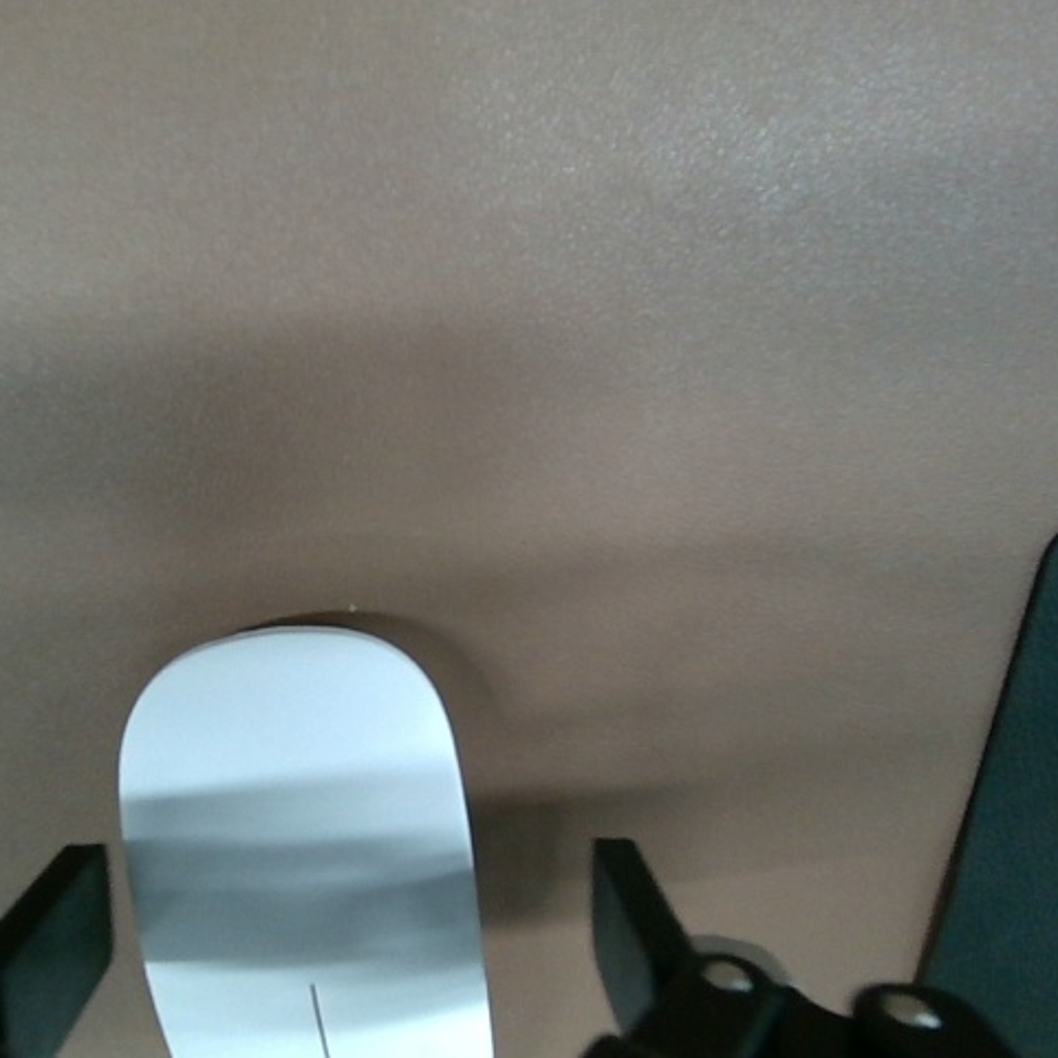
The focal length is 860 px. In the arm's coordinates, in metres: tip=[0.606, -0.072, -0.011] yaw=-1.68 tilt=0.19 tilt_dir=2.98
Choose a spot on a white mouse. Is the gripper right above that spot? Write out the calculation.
White mouse: at (305, 851)
Going straight down, the gripper lands at: (354, 861)
Gap right in the image: about -0.006 m
Gap up in the image: about 0.014 m
Image right, in the arm's axes = (cos(yaw), sin(yaw)) = (cos(-1.68), sin(-1.68)) = (-0.109, -0.994)
Image up, in the arm's axes = (-sin(yaw), cos(yaw)) = (0.994, -0.109)
Move = gap right * image right + gap up * image up = -0.006 * (-0.109, -0.994) + 0.014 * (0.994, -0.109) = (0.015, 0.004) m
Goal = tip + move = (0.606, -0.072) + (0.015, 0.004) = (0.621, -0.068) m
Length of the move = sqrt(0.015^2 + 0.004^2) = 0.016 m
Lined up (within 0.02 m)? 0.016 < 0.02, so yes
